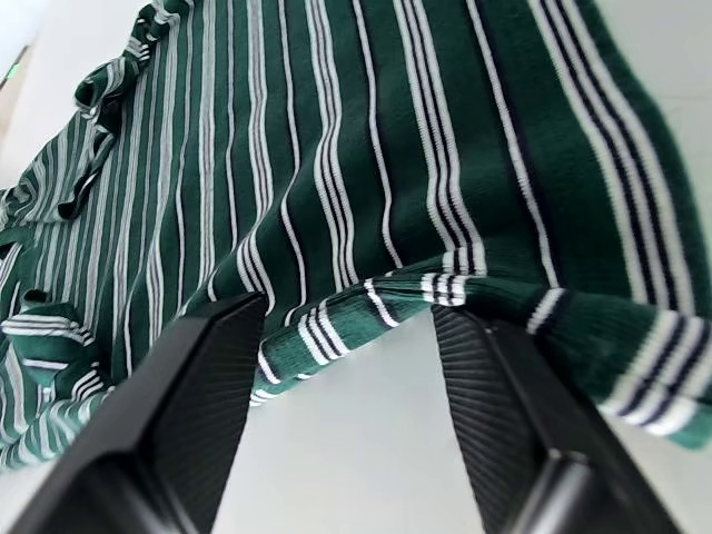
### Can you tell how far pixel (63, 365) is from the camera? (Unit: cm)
about 19.7 cm

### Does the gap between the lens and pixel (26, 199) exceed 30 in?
no

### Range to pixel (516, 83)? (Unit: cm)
about 10.7 cm

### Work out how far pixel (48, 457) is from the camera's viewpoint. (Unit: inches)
about 7.8 in

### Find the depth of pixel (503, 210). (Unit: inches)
about 3.9 in

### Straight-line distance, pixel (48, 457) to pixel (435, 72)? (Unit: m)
about 0.288 m

